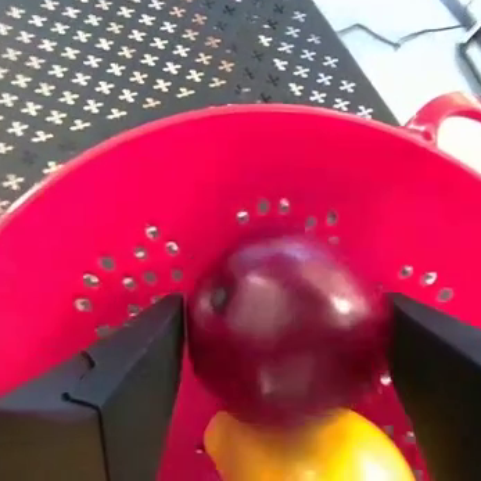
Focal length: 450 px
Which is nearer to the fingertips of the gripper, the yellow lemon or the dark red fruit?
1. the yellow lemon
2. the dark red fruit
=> 2.
